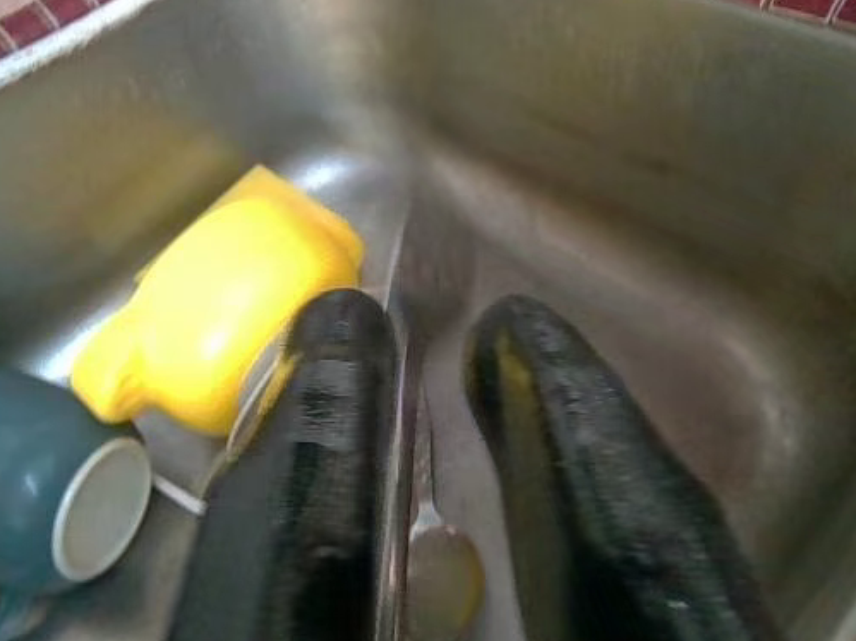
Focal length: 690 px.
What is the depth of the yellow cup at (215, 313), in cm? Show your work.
Real span: about 5.5 cm
Opposite edges: (154, 259), (261, 355)
Span in pixels = sqrt((261 - 154)^2 + (355 - 259)^2) = 144 px
Depth = focal length * real span / span in pixels = 690 * 5.5 / 144 = 26.4 cm
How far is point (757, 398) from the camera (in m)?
0.281
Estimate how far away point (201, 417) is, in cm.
26.3
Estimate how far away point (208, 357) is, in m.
0.254
